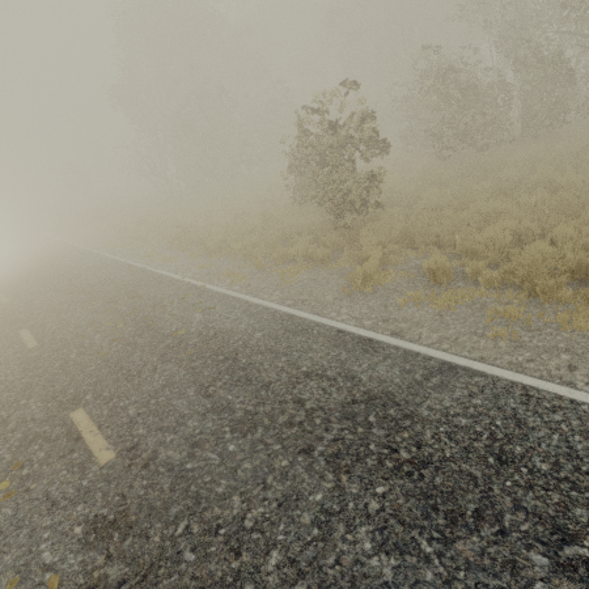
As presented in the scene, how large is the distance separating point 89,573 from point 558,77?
20.1 m

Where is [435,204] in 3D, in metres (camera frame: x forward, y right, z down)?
(11.70, 3.99, -2.58)

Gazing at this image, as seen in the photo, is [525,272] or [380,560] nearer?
[380,560]

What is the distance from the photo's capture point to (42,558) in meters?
3.83

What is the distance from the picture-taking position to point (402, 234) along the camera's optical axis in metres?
10.2

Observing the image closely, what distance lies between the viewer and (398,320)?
6733 millimetres

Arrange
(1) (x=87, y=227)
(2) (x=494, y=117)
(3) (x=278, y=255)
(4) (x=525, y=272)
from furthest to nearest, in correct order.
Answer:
(1) (x=87, y=227), (2) (x=494, y=117), (3) (x=278, y=255), (4) (x=525, y=272)

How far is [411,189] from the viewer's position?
45.9 feet

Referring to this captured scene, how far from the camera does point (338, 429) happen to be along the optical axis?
14.6 ft

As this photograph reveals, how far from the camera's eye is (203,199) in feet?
81.4

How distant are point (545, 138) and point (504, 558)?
19.1 m

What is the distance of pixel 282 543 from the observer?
11.2ft

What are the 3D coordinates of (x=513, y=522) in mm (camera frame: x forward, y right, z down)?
(3154, 1602, 1653)

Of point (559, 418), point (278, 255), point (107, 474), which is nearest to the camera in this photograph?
point (559, 418)

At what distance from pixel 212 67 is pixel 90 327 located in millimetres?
30517

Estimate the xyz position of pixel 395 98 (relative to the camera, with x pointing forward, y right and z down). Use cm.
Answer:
(2123, 530, -1029)

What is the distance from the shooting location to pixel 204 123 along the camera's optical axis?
26.9m

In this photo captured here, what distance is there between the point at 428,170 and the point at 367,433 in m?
14.4

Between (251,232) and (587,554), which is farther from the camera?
(251,232)

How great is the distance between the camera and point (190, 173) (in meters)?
26.4

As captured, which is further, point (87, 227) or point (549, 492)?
point (87, 227)

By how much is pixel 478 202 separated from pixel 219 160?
20790 mm
